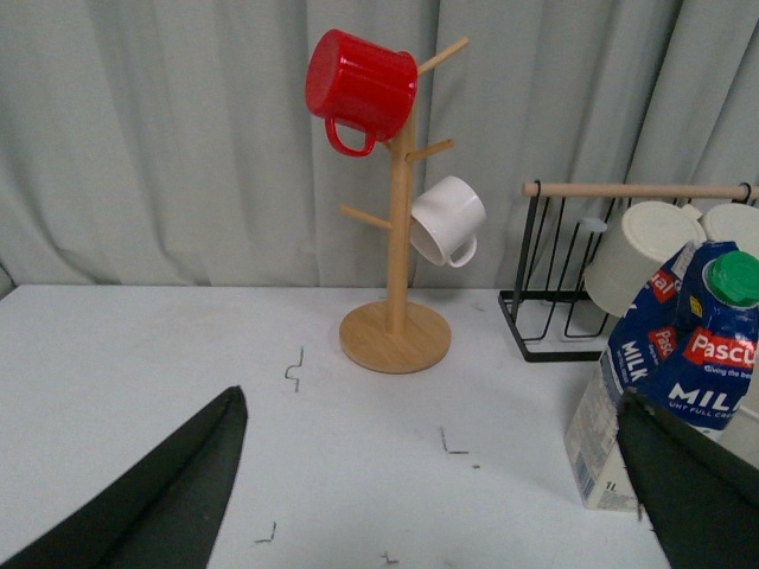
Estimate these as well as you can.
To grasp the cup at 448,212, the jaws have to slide right.
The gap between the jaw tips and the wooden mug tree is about 42.5 cm.
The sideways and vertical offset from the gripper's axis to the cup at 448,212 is 6.0 cm right and 9.7 cm down.
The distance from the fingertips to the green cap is 24.3 cm.
